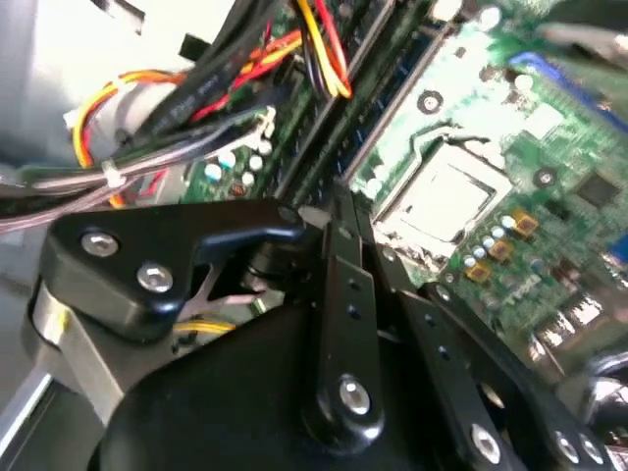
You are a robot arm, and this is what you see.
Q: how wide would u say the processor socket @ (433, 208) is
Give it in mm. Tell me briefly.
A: The breadth of the processor socket @ (433, 208) is about 60 mm.
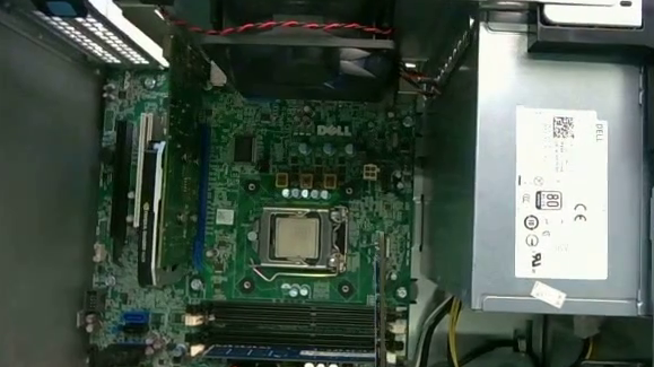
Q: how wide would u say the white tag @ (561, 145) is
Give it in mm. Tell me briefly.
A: The breadth of the white tag @ (561, 145) is about 42 mm.
